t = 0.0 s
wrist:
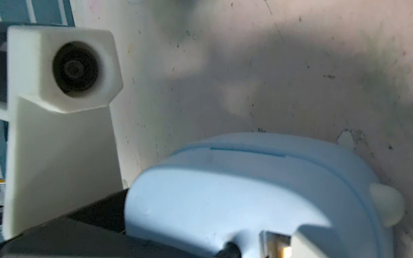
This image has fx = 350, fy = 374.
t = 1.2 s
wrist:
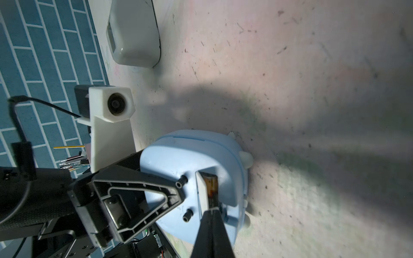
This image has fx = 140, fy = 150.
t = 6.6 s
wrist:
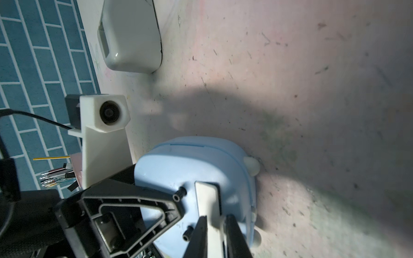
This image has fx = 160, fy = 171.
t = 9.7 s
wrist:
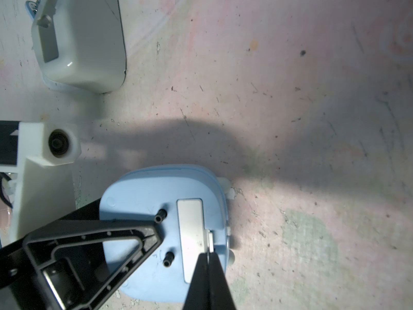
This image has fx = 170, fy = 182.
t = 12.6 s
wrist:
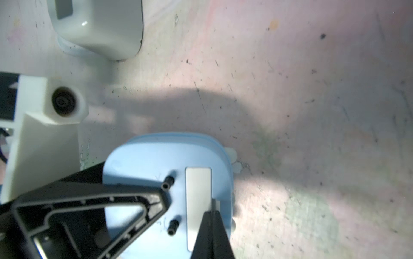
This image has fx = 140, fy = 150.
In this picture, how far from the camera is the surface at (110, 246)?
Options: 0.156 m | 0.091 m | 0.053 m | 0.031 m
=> 0.091 m
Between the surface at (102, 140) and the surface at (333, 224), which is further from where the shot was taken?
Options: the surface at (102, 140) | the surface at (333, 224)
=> the surface at (102, 140)
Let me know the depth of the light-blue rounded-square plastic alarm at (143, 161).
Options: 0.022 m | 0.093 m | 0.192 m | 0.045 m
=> 0.093 m
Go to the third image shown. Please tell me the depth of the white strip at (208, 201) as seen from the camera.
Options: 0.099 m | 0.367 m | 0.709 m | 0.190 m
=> 0.099 m
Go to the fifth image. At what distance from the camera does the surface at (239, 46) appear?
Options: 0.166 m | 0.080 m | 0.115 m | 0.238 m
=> 0.115 m
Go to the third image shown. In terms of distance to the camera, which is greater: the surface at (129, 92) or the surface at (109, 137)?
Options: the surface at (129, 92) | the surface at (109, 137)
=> the surface at (129, 92)
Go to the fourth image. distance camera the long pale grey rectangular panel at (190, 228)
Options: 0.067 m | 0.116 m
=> 0.116 m
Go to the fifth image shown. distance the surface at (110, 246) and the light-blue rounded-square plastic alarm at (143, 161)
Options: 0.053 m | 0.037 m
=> 0.053 m
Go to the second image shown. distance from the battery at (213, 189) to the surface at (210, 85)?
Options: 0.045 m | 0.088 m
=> 0.088 m
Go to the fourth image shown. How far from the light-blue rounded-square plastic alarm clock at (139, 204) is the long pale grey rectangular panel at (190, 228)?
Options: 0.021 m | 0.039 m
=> 0.039 m
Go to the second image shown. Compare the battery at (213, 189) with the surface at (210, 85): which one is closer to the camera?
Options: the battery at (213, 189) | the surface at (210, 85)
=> the battery at (213, 189)
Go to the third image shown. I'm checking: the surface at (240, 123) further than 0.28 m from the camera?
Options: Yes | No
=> No
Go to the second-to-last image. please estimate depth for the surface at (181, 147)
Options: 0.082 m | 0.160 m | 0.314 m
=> 0.160 m
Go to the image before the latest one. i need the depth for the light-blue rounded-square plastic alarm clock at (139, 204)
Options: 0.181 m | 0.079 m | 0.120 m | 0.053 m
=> 0.120 m
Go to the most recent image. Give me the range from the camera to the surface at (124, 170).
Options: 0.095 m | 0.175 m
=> 0.095 m
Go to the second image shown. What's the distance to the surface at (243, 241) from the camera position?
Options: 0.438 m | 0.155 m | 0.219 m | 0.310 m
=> 0.155 m
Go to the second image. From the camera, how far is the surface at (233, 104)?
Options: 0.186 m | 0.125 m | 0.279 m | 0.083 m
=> 0.125 m
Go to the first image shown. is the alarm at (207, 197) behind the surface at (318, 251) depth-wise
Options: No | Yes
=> Yes
